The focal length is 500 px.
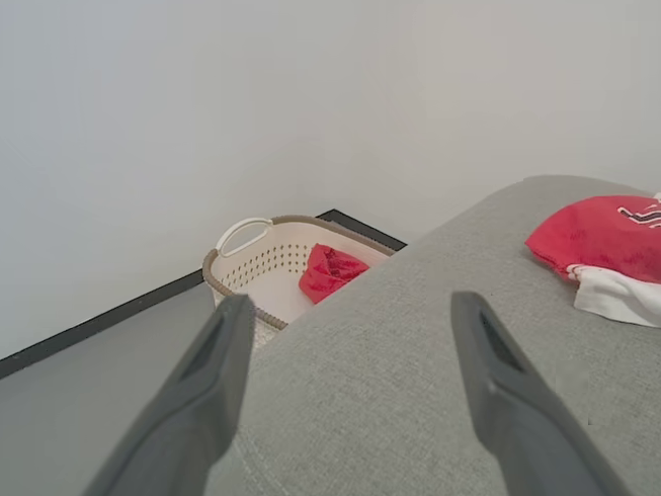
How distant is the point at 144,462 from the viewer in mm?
71

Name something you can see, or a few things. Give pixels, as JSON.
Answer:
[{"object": "basket", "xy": [264, 259]}]

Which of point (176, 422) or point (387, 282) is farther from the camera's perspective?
point (387, 282)

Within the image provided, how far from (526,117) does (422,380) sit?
586mm

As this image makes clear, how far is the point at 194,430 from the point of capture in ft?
0.256

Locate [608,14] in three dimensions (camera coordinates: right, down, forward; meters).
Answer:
(0.356, -0.299, 0.593)

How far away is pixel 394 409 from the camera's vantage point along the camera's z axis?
0.262 metres

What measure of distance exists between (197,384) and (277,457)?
0.186m

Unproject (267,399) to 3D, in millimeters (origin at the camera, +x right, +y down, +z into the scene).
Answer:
(-34, 83, 278)

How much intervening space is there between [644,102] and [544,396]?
689 millimetres

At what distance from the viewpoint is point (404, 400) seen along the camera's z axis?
266mm

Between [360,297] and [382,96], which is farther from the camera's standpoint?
[382,96]

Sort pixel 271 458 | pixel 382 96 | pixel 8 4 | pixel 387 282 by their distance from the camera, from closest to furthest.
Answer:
1. pixel 271 458
2. pixel 387 282
3. pixel 8 4
4. pixel 382 96

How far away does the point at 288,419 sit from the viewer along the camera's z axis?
266 millimetres

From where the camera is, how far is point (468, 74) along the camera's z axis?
764mm

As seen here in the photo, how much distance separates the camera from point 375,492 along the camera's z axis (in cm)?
23.1

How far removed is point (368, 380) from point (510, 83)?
1.989ft

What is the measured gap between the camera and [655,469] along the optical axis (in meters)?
0.221
